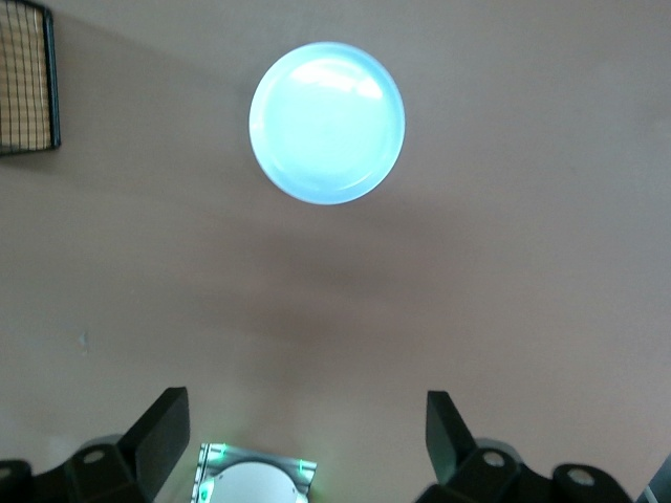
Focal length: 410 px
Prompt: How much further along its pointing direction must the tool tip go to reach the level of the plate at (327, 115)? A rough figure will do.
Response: About 14 inches along the axis.

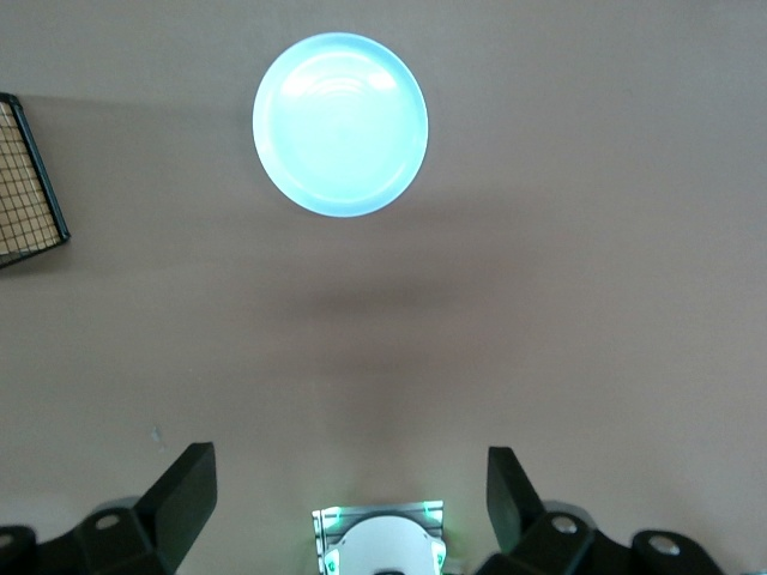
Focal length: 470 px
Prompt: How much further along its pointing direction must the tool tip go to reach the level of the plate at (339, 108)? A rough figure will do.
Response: About 14 inches along the axis.

